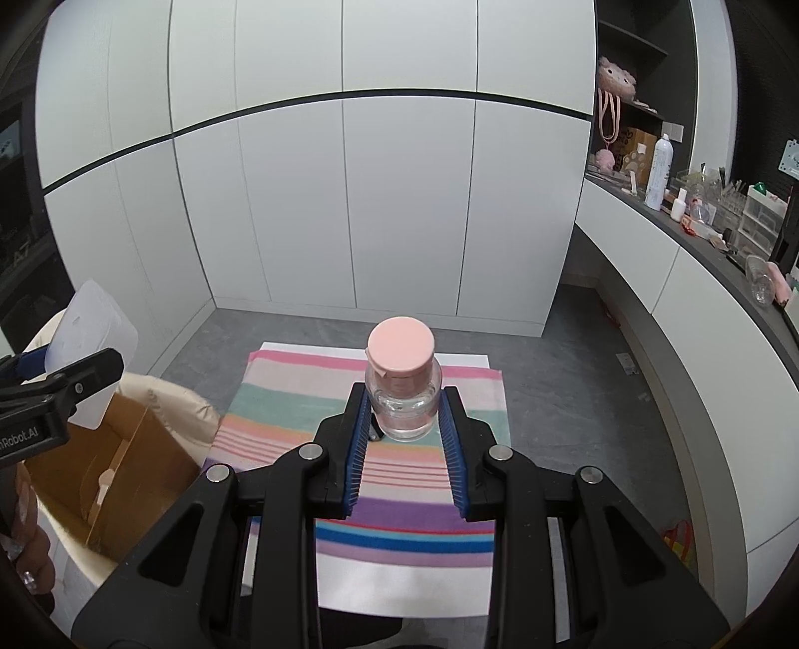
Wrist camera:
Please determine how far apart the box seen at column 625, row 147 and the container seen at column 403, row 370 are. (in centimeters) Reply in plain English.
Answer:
The straight-line distance between the box seen at column 625, row 147 and the container seen at column 403, row 370 is 166.5 cm.
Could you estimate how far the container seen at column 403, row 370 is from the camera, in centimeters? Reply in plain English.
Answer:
The container seen at column 403, row 370 sits 8.6 cm from the camera.
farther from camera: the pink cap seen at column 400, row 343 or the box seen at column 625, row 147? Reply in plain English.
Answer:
Given the pink cap seen at column 400, row 343 and the box seen at column 625, row 147, the farther one from the lens is the box.
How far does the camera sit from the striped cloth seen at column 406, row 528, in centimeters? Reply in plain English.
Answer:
In this image, the depth of the striped cloth seen at column 406, row 528 is roughly 38.6 cm.
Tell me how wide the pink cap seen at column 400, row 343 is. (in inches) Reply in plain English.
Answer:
The real-world width of the pink cap seen at column 400, row 343 is close to 0.8 in.
